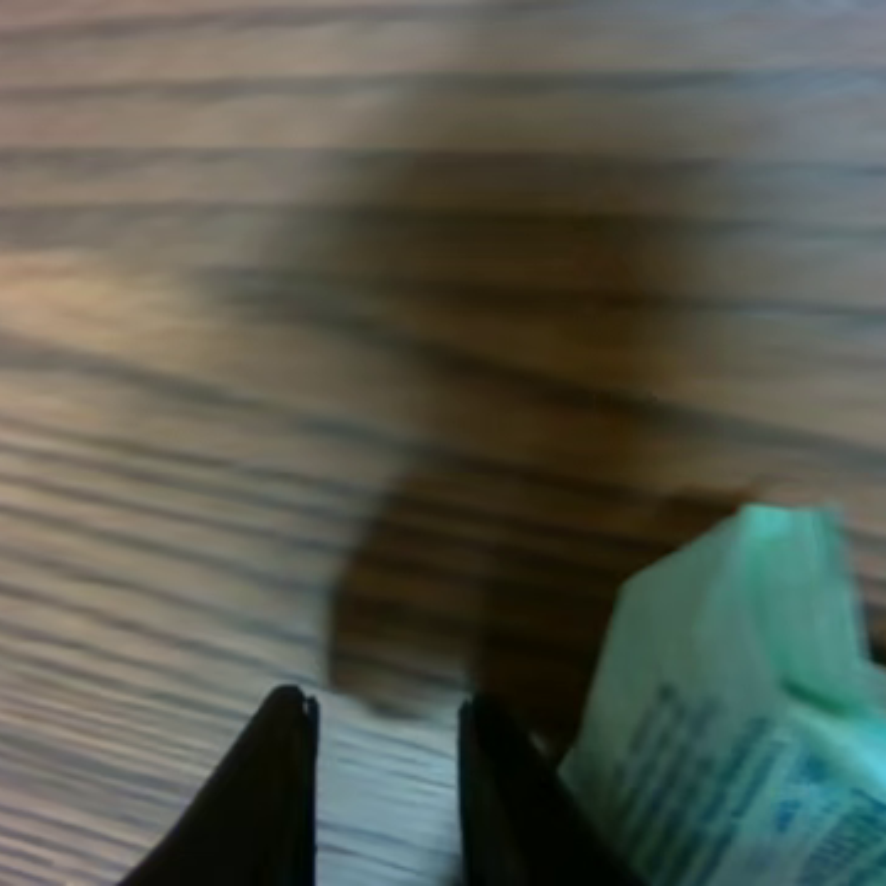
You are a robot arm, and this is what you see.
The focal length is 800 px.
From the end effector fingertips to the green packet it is 0.040 m.
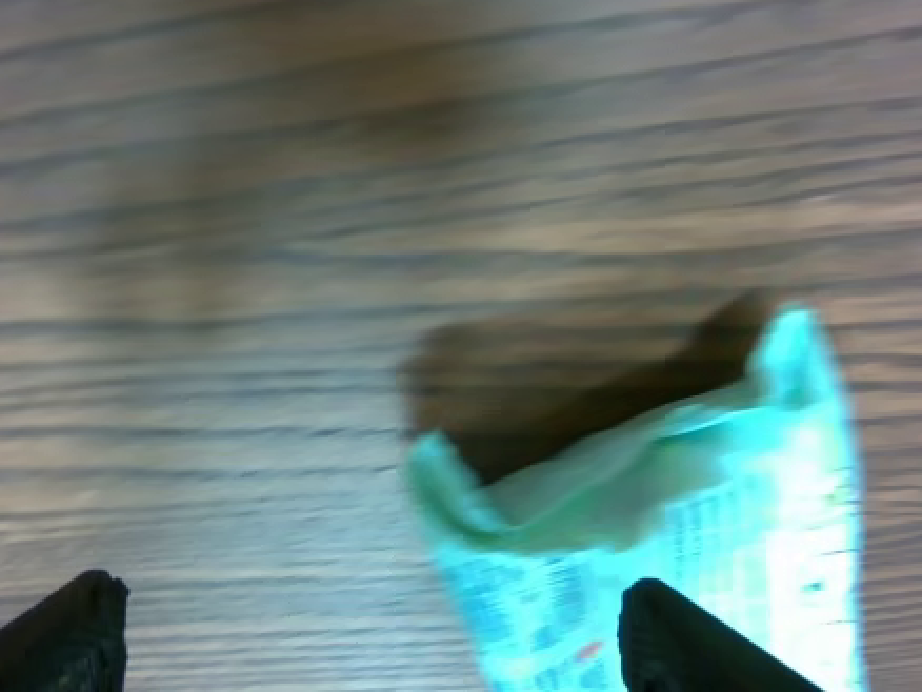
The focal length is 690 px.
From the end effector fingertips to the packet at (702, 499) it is 0.053 m.
